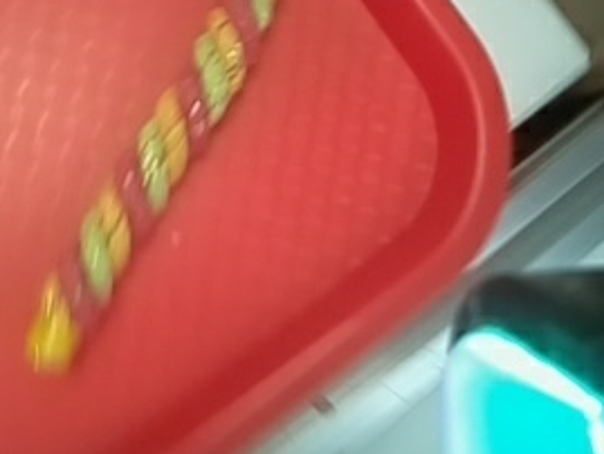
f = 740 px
So how far away from us is the spot at pixel [382, 12] in this picture?
1. 0.240m 2. 0.067m 3. 0.127m
1. 0.240m
distance from the spot at pixel [324, 268] to the spot at pixel [61, 376]?
1. 0.182m 2. 0.085m
2. 0.085m
Distance of the spot at pixel [306, 225] relative to the spot at pixel [194, 205]?
1. 0.016m 2. 0.007m 3. 0.035m
3. 0.035m
the depth at the spot at pixel [194, 205]?
1. 0.374m 2. 0.226m
2. 0.226m
